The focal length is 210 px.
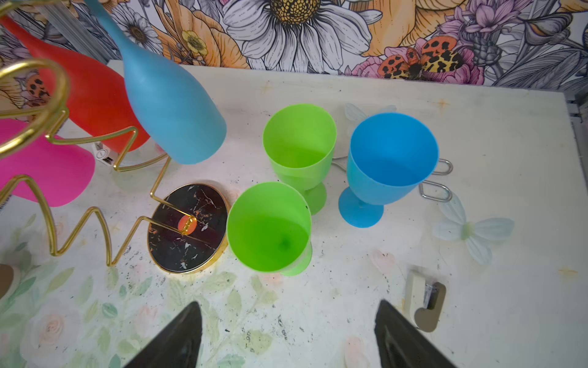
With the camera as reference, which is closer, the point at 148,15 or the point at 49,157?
the point at 49,157

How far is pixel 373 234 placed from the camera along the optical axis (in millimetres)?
338

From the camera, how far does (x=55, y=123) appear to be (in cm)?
17.5

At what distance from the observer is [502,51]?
374 mm

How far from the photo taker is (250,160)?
42.3 cm

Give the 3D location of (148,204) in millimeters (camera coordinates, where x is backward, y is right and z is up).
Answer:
(-420, -284, -18)

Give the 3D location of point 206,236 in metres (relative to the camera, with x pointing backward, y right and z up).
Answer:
(-0.356, -0.142, -0.068)

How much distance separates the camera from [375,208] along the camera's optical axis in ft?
1.15

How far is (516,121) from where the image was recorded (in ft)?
1.23

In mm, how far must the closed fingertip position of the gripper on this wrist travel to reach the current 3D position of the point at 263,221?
166

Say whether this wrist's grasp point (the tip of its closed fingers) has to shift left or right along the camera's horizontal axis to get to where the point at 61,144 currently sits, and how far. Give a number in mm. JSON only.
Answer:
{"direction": "left", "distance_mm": 202}

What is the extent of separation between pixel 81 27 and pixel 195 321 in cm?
87.1

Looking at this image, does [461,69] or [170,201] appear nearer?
[170,201]

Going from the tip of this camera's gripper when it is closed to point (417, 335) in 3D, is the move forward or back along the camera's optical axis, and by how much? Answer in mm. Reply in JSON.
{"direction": "back", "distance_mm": 24}

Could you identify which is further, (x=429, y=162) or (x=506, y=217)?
(x=506, y=217)

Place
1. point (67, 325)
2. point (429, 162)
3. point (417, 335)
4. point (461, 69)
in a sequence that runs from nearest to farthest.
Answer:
point (417, 335), point (429, 162), point (67, 325), point (461, 69)

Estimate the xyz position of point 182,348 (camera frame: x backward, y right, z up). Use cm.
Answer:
(-7.5, -3.8, -5.2)

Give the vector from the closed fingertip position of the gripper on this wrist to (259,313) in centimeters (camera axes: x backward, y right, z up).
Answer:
(-22.6, -4.3, -12.2)

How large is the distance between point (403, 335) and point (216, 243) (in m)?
0.32

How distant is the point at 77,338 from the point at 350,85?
0.68 metres

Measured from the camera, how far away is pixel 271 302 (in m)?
0.32

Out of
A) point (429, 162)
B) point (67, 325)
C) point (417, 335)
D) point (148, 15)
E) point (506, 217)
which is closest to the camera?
point (417, 335)

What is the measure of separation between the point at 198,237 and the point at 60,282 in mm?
286

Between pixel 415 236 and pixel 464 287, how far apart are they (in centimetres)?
8.6

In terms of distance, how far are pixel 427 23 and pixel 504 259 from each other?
15.19 inches

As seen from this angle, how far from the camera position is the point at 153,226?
37.7cm

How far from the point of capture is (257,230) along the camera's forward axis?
25.0 centimetres
